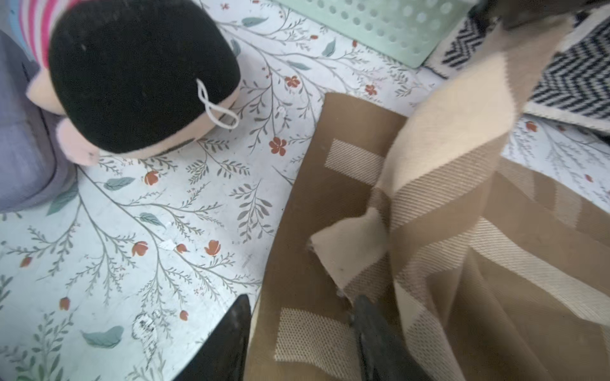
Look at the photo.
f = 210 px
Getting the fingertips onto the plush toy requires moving 9.6 cm left, 8.7 cm up and 7.3 cm forward.
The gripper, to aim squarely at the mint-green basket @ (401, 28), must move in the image up.
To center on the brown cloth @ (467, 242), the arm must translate right.
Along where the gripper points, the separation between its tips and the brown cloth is 5.3 cm.
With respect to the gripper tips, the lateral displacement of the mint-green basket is 10.5 cm right.
